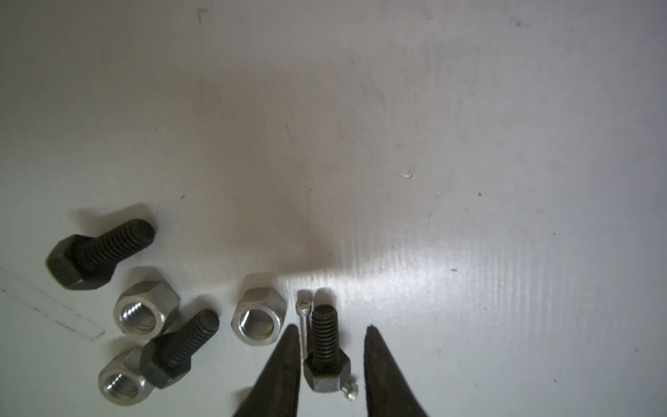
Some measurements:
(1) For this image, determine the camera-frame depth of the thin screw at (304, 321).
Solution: ~12.8 centimetres
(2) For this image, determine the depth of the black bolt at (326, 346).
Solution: ~11.6 centimetres
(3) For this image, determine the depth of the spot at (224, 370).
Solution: ~13.6 centimetres
